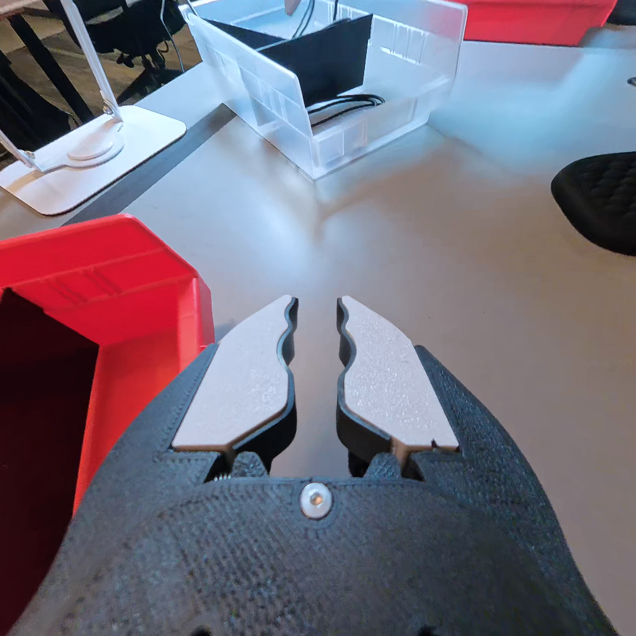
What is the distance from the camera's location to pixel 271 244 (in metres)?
0.274

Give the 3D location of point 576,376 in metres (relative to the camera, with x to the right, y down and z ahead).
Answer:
(0.185, 0.042, 0.191)

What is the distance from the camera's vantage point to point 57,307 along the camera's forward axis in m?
0.183

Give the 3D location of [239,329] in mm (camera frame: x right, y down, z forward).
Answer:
(-30, 4, 102)

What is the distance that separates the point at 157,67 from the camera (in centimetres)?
176.9

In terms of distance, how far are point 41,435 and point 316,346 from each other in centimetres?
18.2

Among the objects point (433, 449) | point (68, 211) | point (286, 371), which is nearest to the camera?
point (433, 449)

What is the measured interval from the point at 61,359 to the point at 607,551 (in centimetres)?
35.7

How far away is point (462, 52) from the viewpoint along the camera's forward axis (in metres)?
0.459

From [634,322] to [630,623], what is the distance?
0.190m

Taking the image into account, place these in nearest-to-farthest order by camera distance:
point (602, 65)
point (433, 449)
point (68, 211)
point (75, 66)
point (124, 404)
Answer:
1. point (433, 449)
2. point (124, 404)
3. point (68, 211)
4. point (602, 65)
5. point (75, 66)

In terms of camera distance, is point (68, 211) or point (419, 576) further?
point (68, 211)

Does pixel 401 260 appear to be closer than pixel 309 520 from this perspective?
No

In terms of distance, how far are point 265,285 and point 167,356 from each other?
0.102 meters

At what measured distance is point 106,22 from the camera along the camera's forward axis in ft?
4.928

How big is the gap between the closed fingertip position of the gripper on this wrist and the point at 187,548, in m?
0.113

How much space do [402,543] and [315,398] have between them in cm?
15.5

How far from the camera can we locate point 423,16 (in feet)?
0.998

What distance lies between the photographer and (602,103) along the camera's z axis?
0.354 metres

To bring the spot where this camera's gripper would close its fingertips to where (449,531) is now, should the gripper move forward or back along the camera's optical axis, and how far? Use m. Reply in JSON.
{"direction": "back", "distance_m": 0.098}

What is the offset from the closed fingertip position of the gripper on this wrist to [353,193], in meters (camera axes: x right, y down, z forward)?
(0.041, -0.132, 0.159)

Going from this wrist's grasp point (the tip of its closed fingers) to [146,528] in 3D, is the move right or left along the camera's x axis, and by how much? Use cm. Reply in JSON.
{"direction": "left", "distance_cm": 2.9}

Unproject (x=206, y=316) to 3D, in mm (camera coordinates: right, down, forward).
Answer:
(-80, -1, 190)

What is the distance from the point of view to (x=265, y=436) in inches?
2.69

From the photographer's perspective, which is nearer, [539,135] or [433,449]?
[433,449]

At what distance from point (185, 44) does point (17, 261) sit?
12.167 feet

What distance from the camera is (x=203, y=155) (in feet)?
1.185
